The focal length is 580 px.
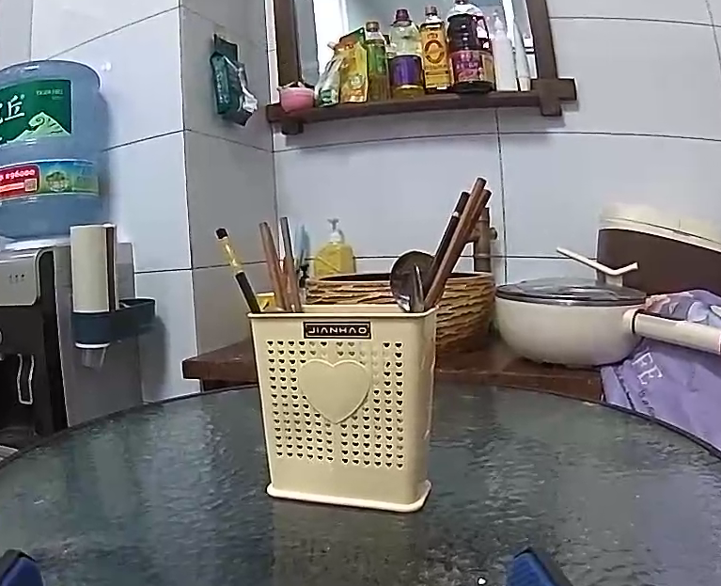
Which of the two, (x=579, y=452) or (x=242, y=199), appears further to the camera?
(x=242, y=199)

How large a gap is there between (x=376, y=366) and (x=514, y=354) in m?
0.707

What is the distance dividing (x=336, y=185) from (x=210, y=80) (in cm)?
42.8

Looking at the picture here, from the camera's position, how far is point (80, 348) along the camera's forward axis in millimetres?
1022

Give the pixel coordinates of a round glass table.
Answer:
(180, 530)

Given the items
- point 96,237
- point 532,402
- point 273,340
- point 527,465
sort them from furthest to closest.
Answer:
point 96,237
point 532,402
point 527,465
point 273,340

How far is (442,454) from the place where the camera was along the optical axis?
57.1 centimetres

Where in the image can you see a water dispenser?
(10, 342)

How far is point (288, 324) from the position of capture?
0.445 metres

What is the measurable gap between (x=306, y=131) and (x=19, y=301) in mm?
864

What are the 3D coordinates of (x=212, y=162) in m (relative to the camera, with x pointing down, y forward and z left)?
(-0.304, 1.268, 0.326)

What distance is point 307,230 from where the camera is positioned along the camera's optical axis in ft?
5.026

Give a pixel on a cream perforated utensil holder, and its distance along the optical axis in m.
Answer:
[346, 406], 0.439 m

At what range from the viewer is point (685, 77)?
1189 millimetres

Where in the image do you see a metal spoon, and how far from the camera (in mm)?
(407, 281), 471 mm

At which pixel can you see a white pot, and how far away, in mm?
[565, 319], 905 mm

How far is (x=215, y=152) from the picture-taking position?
4.194 ft

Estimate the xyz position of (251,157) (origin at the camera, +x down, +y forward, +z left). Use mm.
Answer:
(-348, 1426, 266)

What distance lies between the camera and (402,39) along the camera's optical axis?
1.336m

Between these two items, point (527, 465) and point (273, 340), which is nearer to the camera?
point (273, 340)

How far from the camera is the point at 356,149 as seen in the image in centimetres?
147.4

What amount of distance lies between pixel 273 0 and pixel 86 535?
1.492 meters
